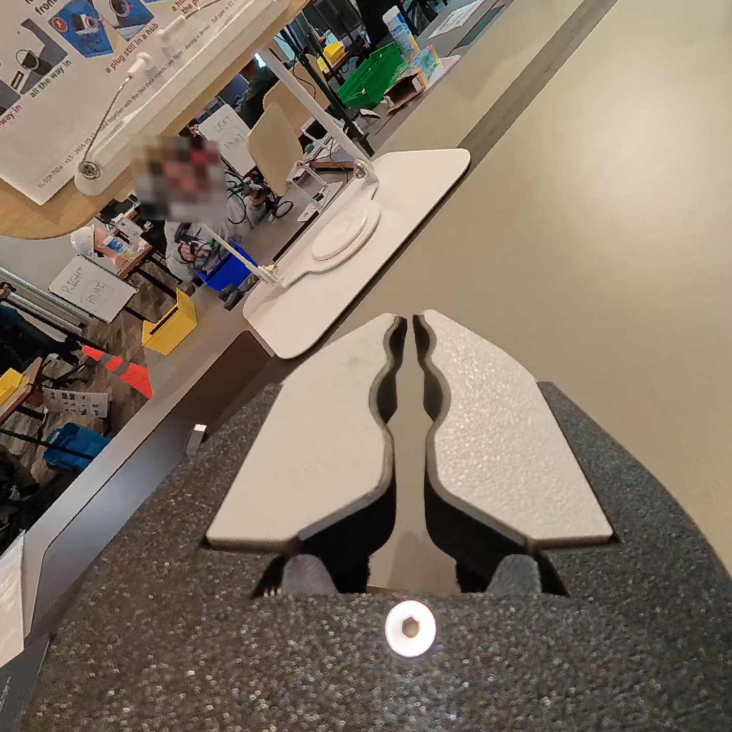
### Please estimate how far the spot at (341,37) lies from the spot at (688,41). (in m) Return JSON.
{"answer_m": 3.836}

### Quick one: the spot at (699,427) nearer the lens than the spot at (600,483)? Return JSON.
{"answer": false}

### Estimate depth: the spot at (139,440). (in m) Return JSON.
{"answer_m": 0.412}

